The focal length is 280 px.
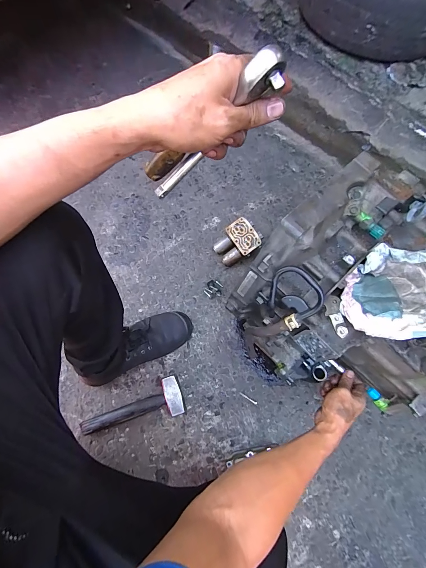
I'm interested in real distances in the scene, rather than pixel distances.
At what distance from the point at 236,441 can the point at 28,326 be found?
0.55m

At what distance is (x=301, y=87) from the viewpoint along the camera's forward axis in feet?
3.80

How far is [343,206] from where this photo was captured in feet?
1.36

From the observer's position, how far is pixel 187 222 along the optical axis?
87.0 cm

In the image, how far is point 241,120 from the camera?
0.26m

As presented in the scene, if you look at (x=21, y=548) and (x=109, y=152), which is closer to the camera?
(x=109, y=152)

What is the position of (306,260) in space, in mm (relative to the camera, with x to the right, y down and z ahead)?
(148, -36, 435)

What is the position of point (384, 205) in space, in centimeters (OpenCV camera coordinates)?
(25.4, -11.6, 41.0)

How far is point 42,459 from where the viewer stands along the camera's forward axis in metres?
0.34

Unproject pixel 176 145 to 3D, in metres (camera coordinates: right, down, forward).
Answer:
(-0.032, -0.122, 0.246)

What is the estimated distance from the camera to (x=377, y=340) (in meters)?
0.45

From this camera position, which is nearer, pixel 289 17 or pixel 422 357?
pixel 422 357

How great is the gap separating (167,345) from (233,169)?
624mm

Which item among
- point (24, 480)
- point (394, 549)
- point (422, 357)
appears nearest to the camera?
point (24, 480)

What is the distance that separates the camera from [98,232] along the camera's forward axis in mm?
849

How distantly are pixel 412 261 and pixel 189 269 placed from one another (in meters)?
0.54

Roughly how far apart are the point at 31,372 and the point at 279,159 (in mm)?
936

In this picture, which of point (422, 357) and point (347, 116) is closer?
point (422, 357)

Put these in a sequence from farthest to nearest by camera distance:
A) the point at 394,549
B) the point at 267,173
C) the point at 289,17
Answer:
the point at 289,17, the point at 267,173, the point at 394,549

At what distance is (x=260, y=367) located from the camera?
722 mm

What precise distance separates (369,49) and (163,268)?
1196mm

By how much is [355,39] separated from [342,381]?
1.30 metres

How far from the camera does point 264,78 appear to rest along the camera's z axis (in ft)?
0.78
